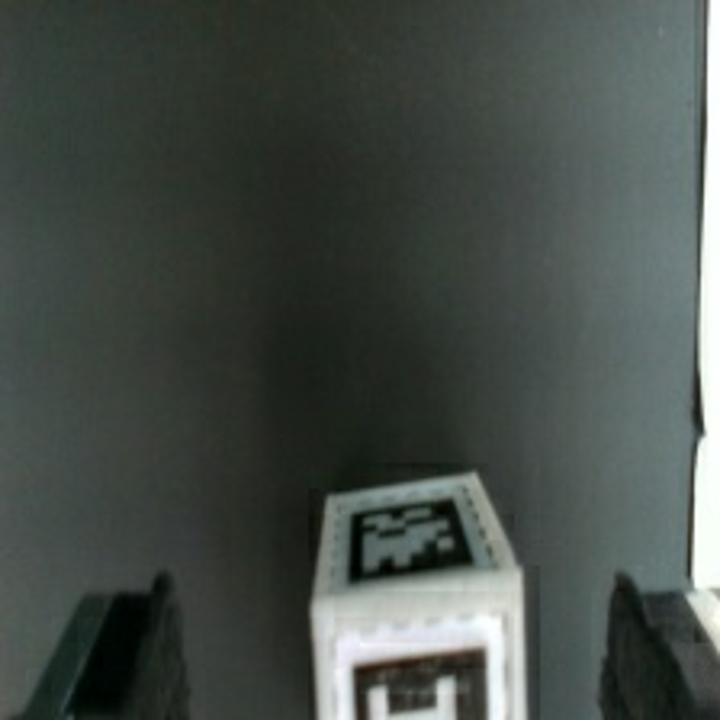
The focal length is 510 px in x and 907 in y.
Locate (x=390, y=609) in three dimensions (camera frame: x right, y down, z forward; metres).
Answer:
(0.004, 0.022, 0.076)

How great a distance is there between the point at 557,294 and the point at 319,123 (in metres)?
0.051

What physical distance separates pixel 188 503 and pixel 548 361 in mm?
75

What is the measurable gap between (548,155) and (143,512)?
3.60 inches

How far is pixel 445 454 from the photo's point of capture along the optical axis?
0.104 meters

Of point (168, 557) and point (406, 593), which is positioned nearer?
point (406, 593)

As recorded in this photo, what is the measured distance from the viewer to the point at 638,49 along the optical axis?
0.099 meters

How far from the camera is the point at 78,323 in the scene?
10.3 centimetres

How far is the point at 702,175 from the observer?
10.0 centimetres

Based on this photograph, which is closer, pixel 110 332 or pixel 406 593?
pixel 406 593

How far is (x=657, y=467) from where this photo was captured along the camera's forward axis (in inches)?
4.10

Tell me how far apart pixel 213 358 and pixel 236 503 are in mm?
17

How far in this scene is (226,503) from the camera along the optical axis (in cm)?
10.5

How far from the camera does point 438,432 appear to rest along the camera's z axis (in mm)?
104

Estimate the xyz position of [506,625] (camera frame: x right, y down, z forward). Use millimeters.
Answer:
(21, 23, 76)

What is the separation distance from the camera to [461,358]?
103 millimetres

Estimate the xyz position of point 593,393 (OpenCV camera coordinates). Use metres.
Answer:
(0.046, 0.004, 0.103)

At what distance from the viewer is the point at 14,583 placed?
106 mm

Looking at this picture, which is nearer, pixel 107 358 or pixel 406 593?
pixel 406 593

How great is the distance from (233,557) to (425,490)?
4.1 centimetres

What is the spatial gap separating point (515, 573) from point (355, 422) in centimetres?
3.9
